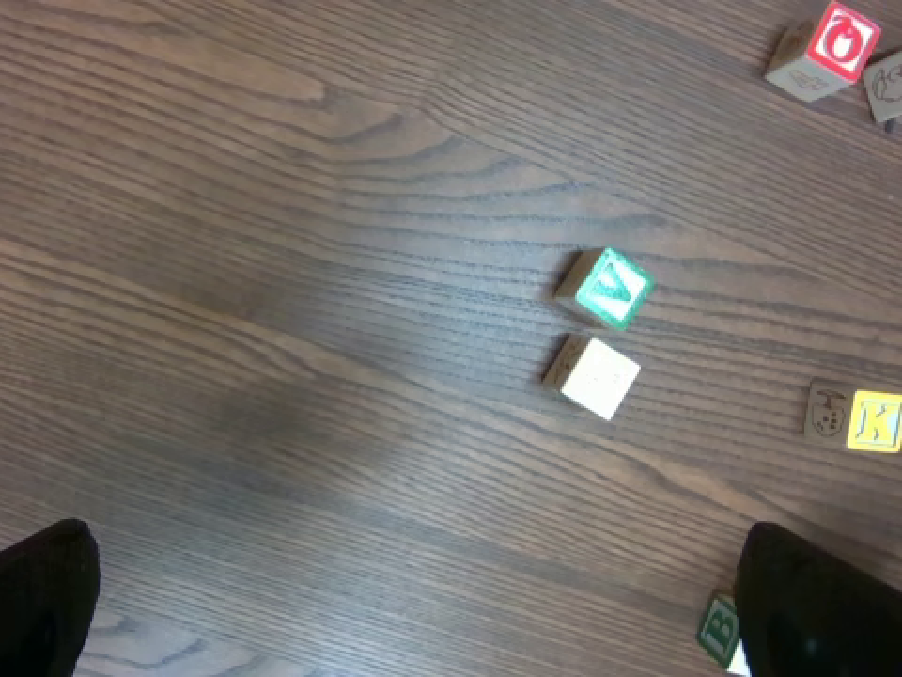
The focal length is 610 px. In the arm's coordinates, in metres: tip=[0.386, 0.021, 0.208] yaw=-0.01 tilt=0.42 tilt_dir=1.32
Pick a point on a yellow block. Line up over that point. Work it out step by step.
Yellow block: pixel (880, 407)
Where the gripper would land: (359, 386)
Error right in the picture ≈ 0.259 m
Error up in the picture ≈ -0.007 m
Picture right, in the arm's axes = (cos(yaw), sin(yaw)) = (cos(-0.01), sin(-0.01)) = (1.000, -0.010)
Picture up, in the arm's axes = (-sin(yaw), cos(yaw)) = (0.010, 1.000)
Move = error right × picture right + error up × picture up = 0.259 × (1.000, -0.010) + (-0.007) × (0.010, 1.000) = (0.259, -0.010) m
New position = tip + move = (0.386, 0.021) + (0.259, -0.010) = (0.645, 0.011) m
Distance to move = √(0.259² + (-0.010)²) = 0.259 m
Lined up to begin with (within 0.02 m)? 0.259 ≥ 0.02, so no
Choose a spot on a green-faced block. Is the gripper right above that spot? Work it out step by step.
Green-faced block: pixel (604, 290)
Where the gripper would land: (359, 386)
Error right in the picture ≈ 0.114 m
Error up in the picture ≈ 0.049 m
Picture right, in the arm's axes = (cos(yaw), sin(yaw)) = (cos(-0.01), sin(-0.01)) = (1.000, -0.010)
Picture up, in the arm's axes = (-sin(yaw), cos(yaw)) = (0.010, 1.000)
Move = error right × picture right + error up × picture up = 0.114 × (1.000, -0.010) + 0.049 × (0.010, 1.000) = (0.114, 0.048) m
New position = tip + move = (0.386, 0.021) + (0.114, 0.048) = (0.500, 0.069) m
Distance to move = √(0.114² + 0.048²) = 0.124 m
Lined up (within 0.02 m)? 0.124 ≥ 0.02, so no
